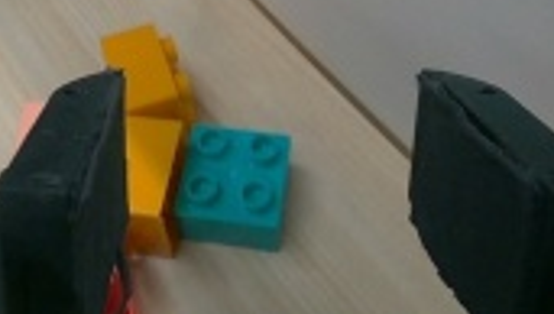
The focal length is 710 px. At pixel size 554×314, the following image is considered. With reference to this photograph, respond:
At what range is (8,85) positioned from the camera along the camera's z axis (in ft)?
0.841

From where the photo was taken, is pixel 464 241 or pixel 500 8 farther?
pixel 500 8

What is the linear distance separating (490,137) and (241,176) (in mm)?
135

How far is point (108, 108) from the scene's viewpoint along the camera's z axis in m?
0.088

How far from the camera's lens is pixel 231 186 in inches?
8.34

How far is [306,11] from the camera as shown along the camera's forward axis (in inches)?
9.04

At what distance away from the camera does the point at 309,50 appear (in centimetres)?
24.7

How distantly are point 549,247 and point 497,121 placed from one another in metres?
0.018

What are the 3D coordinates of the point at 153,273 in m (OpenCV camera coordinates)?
(-0.038, 0.036, 0.220)

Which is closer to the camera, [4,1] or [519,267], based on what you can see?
[519,267]

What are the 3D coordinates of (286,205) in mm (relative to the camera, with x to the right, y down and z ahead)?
(3, 15, 230)

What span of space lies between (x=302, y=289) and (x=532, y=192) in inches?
5.87

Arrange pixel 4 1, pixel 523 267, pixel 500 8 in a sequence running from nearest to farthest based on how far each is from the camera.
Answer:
pixel 523 267 → pixel 500 8 → pixel 4 1

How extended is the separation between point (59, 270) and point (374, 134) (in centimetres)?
18.1

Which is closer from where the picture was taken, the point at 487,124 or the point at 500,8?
the point at 487,124

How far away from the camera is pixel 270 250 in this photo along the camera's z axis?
22.1 centimetres

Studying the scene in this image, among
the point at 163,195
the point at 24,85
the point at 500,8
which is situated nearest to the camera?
the point at 500,8

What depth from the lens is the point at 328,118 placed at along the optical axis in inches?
9.72

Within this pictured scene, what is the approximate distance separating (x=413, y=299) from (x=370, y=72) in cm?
6.8

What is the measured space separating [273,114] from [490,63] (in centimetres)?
9.9

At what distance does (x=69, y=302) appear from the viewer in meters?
0.073

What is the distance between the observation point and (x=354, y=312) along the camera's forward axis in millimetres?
214

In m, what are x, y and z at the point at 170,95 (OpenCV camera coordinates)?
(-0.033, -0.019, 0.214)
